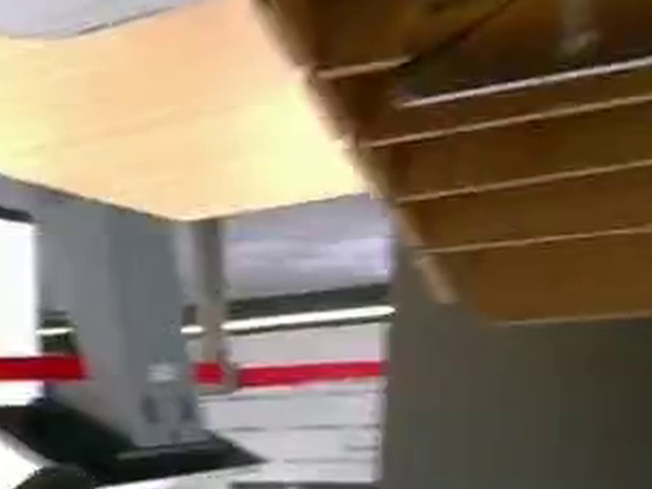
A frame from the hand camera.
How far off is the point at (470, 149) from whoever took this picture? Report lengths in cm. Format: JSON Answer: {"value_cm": 24.3}
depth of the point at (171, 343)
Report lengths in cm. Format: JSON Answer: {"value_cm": 159.2}
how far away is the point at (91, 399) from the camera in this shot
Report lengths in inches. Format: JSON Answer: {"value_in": 59.4}
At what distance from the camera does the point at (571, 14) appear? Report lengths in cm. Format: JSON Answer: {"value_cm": 15.3}
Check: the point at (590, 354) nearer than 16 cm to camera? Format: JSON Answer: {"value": false}
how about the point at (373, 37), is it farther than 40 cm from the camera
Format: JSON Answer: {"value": false}
